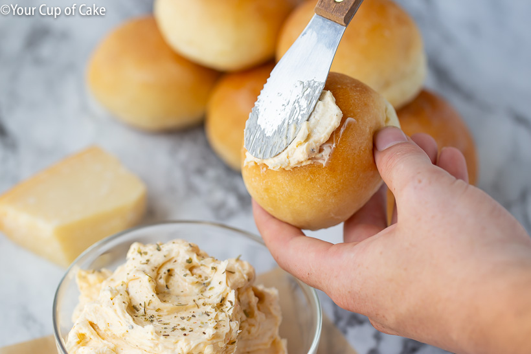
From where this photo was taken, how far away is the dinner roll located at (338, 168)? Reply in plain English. The range from the camera to the dinner roll located at (338, 168) is 351 millimeters.
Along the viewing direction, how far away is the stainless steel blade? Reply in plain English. The camera sees the stainless steel blade at a depth of 347 millimeters.
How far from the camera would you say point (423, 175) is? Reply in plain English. Relative to the camera, point (423, 175) sits at a depth of 316 millimeters.
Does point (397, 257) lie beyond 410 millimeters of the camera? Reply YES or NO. NO
